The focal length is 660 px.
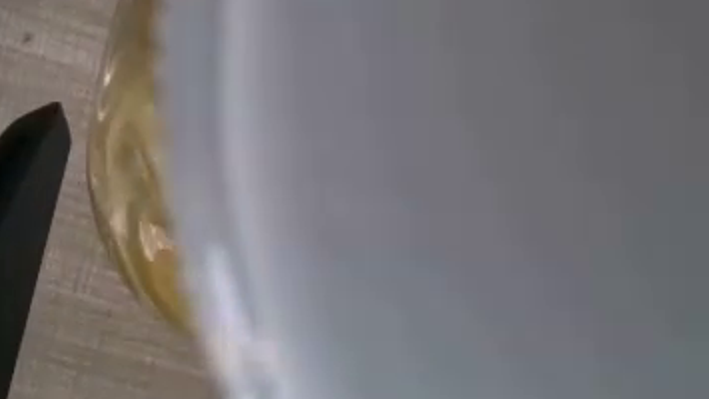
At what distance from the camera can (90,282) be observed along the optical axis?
190 millimetres

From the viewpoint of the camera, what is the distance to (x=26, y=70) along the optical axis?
17.9 centimetres

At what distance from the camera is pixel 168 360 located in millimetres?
196

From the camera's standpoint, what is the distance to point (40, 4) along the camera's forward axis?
0.177 metres

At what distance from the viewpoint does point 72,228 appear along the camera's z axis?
187mm

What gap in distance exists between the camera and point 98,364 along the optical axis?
0.634ft

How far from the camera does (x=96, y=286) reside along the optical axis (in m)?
0.190

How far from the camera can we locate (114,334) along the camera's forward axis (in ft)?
0.632

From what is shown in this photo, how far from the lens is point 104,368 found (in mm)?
194
